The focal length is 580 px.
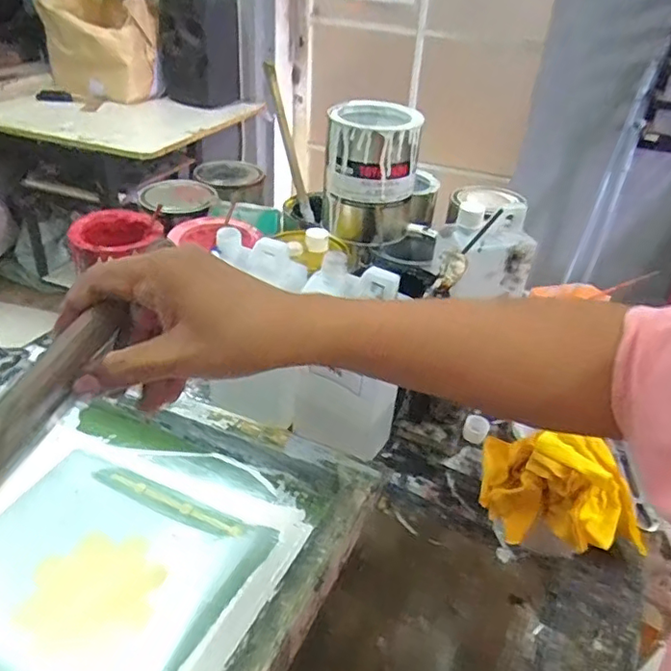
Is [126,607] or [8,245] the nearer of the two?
[126,607]

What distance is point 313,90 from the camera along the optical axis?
217.4cm

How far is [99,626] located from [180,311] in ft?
0.90

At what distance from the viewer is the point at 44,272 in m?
1.96

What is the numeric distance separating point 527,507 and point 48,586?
0.40m

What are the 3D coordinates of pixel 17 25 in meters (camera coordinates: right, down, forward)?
(-1.083, -1.057, 1.969)

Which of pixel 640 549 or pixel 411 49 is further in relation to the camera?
pixel 411 49

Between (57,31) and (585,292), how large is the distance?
1780 millimetres

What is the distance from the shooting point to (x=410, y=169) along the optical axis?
0.66m

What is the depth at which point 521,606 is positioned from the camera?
1.650ft

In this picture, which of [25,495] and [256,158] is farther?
[256,158]

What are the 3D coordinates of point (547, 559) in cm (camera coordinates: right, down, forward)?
(20.1, 21.2, 54.6)

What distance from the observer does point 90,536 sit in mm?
499

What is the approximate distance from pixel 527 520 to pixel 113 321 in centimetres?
38.1

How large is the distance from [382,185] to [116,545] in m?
0.45

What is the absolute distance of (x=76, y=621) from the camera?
1.442ft

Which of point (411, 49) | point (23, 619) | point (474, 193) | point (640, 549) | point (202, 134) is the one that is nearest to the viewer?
point (23, 619)

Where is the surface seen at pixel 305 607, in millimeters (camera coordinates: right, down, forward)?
(-21, 195, 413)

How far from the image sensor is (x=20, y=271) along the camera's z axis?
2231 millimetres

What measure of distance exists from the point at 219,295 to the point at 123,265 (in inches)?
2.14

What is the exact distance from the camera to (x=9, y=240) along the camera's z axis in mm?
2183

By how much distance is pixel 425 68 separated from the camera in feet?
7.01

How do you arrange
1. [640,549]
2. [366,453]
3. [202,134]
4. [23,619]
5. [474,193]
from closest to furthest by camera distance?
[23,619], [640,549], [366,453], [474,193], [202,134]
